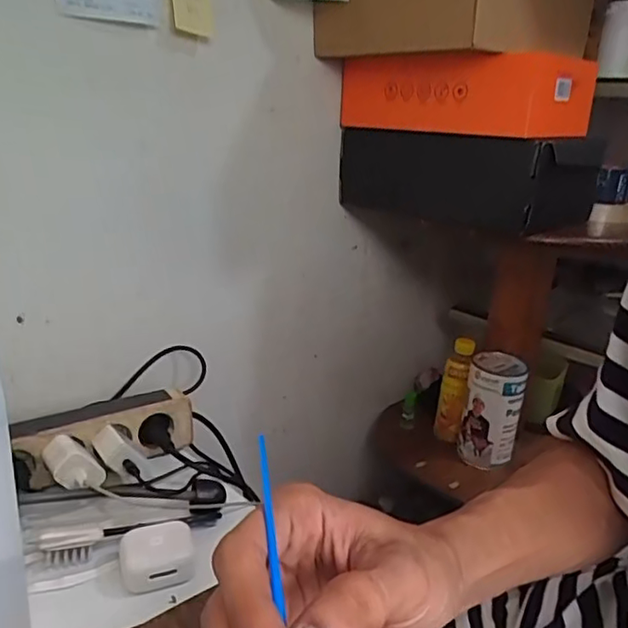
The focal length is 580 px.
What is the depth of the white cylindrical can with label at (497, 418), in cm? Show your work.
Edge pixels: (502, 352), (480, 469)
Physical span ≈ 19.0 cm
Apparent span = sqrt((502 - 480)^2 + (469 - 352)^2) = 119 px
Distance from the camera = focal length * physical span / apparent span = 580 * 19.0 / 119 = 92.6 cm
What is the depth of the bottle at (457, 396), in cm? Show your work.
Edge pixels: (463, 336), (445, 442)
Physical span ≈ 17.9 cm
Apparent span = sqrt((463 - 445)^2 + (442 - 336)^2) = 108 px
Distance from the camera = focal length * physical span / apparent span = 580 * 17.9 / 108 = 96.1 cm
